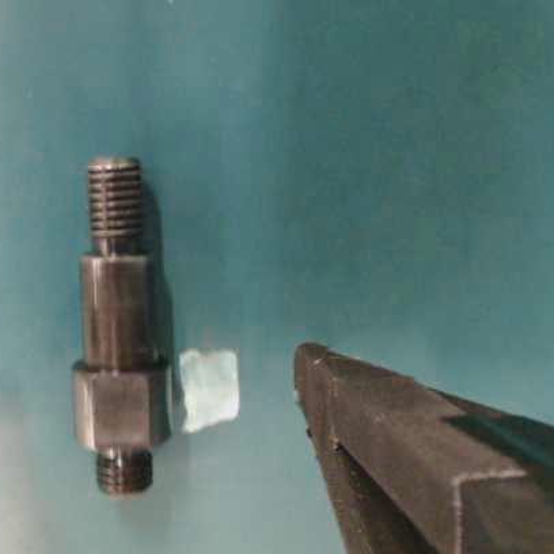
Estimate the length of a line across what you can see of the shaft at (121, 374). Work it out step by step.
Real span ≈ 6.5 cm
Endpoints: (113, 158), (126, 493)
Span in pixels = √((126 − 113)² + (493 − 158)²) = 335 px
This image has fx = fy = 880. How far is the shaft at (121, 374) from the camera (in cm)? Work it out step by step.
Distance from the camera = focal length × real span ÷ span in pixels = 880 × 6.5 ÷ 335 = 17.1 cm
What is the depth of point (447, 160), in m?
0.17
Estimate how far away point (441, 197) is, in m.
0.17
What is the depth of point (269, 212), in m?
0.17
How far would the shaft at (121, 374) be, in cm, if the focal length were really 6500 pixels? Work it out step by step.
Distance from the camera = focal length × real span ÷ span in pixels = 6500 × 6.5 ÷ 335 = 126.1 cm
